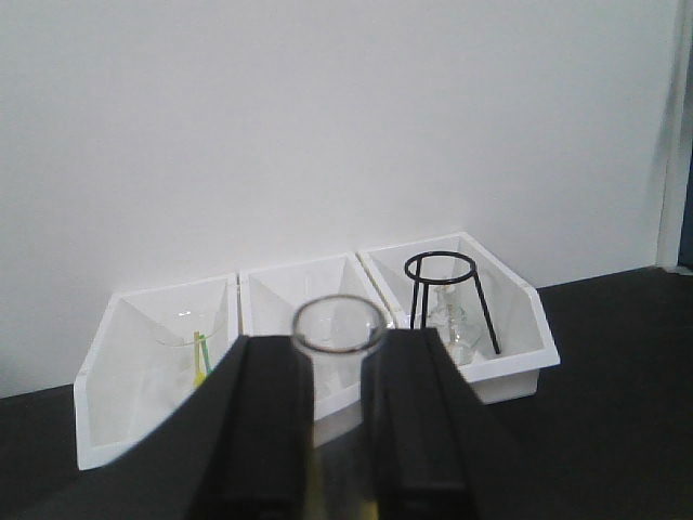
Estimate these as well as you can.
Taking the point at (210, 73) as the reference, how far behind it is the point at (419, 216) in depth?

11.9 centimeters

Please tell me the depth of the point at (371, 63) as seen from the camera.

63.8 centimeters

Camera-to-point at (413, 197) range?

71.5 centimeters

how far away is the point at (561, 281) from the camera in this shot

81.1 centimeters

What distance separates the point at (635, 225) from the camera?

79.7 centimeters

